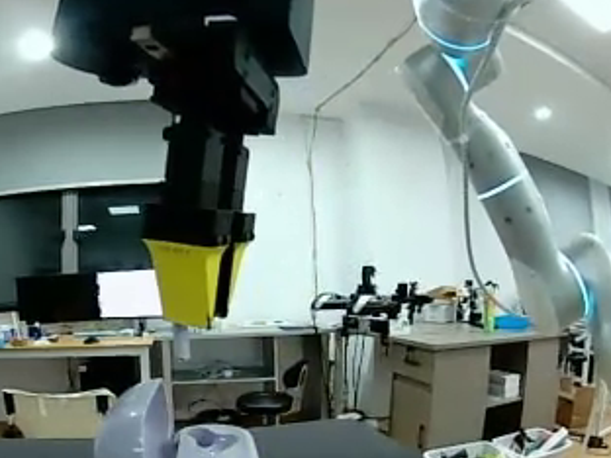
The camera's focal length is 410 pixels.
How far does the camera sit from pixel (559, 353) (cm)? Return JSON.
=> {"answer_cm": 196.7}
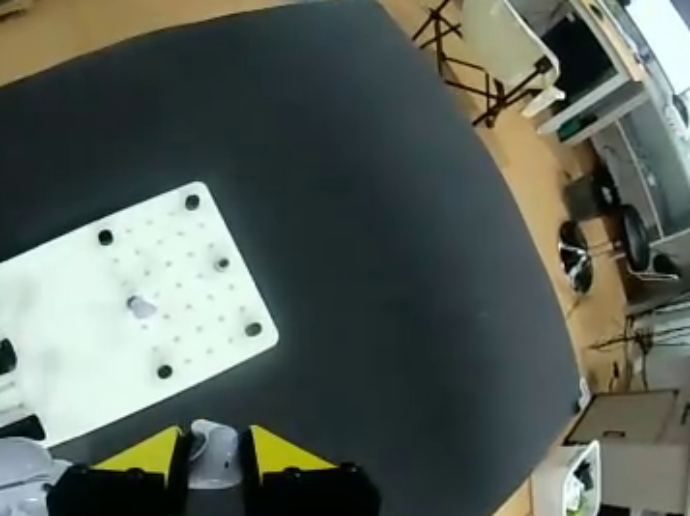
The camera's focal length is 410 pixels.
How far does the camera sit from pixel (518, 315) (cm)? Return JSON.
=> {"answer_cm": 48.9}
